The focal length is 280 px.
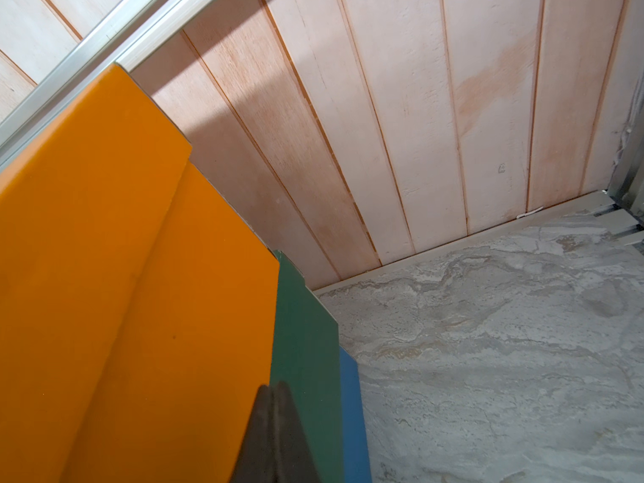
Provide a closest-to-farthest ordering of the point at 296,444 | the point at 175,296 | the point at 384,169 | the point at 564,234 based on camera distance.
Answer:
the point at 296,444
the point at 175,296
the point at 384,169
the point at 564,234

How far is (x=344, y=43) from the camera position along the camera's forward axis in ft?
0.80

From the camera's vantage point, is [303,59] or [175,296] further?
[303,59]

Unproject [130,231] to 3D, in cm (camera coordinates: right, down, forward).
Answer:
(-7.7, -0.4, 10.3)

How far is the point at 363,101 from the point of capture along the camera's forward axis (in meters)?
0.28

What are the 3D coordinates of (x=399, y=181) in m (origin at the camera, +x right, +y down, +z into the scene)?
(0.088, -0.066, 0.354)

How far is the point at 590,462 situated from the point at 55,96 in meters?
0.51

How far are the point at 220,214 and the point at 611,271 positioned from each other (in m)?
0.39

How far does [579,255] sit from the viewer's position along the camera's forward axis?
352 mm

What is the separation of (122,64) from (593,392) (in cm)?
46.0

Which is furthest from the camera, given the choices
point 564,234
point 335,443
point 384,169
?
point 564,234

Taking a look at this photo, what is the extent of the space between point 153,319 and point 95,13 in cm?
24.3

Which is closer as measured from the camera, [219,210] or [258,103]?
[219,210]

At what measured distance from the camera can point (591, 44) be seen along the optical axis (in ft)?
0.92

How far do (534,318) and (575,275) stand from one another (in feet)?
0.19

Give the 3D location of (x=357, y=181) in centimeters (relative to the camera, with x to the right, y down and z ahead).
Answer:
(3.8, -6.6, 34.6)

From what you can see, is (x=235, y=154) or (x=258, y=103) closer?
(x=258, y=103)

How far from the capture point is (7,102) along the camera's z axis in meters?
0.22

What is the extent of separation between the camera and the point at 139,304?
10.3cm

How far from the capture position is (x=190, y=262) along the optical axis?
0.430 ft

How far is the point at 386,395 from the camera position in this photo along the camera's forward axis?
0.34 meters

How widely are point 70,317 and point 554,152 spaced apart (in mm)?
443

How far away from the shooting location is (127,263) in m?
0.10
